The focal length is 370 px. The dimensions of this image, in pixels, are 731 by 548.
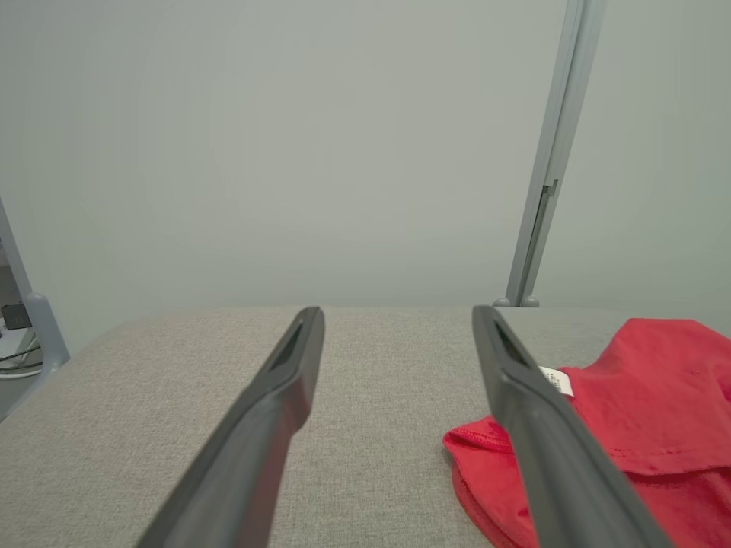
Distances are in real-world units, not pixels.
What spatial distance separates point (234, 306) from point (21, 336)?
649 millimetres

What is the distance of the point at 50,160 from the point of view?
2.256ft

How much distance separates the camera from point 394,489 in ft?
0.787

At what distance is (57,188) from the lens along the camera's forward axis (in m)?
0.708

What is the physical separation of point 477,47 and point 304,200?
1.328ft

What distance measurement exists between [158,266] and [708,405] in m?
0.845

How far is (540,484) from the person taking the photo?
0.195 feet

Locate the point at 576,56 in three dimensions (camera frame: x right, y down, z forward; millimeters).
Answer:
(377, -391, 629)

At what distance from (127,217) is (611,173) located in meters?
0.941

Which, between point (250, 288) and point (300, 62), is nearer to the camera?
point (300, 62)

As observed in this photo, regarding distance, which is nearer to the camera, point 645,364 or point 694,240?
point 645,364

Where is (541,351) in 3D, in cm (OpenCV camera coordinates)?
(19.4, 8.5, 38.5)

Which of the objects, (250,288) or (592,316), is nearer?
(592,316)

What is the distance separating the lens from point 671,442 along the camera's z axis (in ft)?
0.657

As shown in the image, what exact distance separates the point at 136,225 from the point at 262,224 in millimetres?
229

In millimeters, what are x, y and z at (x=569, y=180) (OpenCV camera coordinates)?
(413, -192, 714)

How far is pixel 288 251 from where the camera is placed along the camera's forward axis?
2.503 feet

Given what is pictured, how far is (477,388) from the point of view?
0.330m

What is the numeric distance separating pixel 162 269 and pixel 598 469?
2.751 feet

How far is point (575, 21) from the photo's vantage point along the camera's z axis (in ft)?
1.985

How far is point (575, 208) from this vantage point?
0.737 m

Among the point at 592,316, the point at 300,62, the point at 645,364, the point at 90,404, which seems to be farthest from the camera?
the point at 300,62

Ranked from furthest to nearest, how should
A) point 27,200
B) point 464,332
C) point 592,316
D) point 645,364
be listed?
point 27,200 > point 592,316 > point 464,332 > point 645,364
